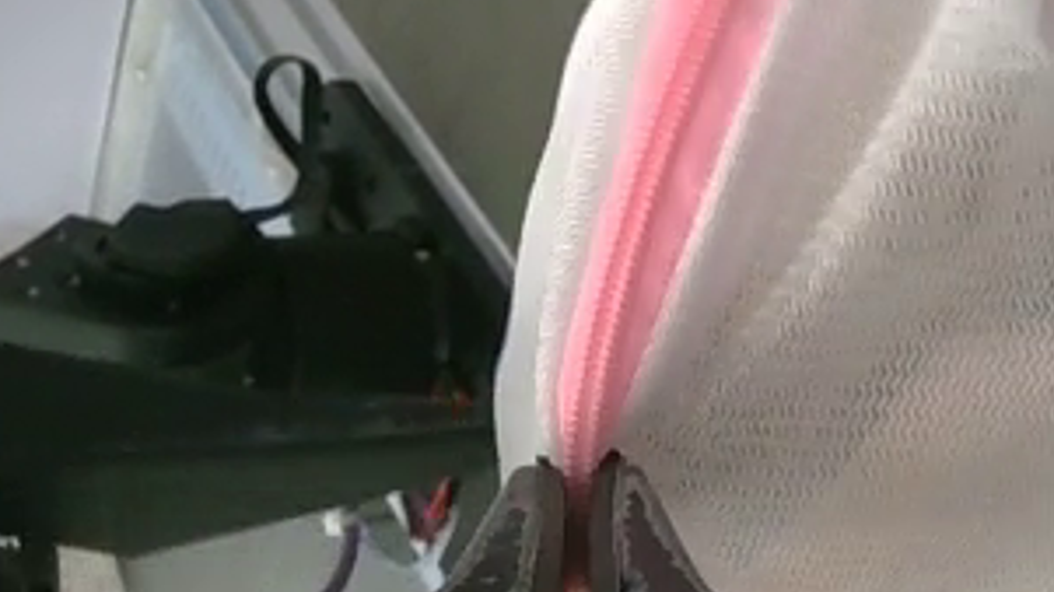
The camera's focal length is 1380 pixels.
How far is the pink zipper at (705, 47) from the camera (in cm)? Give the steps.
Real size ≈ 1.1 cm
Edge pixels: (653, 28), (759, 67)
Size in the image = √((759 − 653)² + (67 − 28)²) = 113 px
Distance = focal length × real size ÷ size in the image = 1380 × 1.1 ÷ 113 = 13.4 cm
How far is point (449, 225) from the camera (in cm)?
45.3
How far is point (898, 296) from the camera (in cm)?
13.8
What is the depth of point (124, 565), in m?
0.75
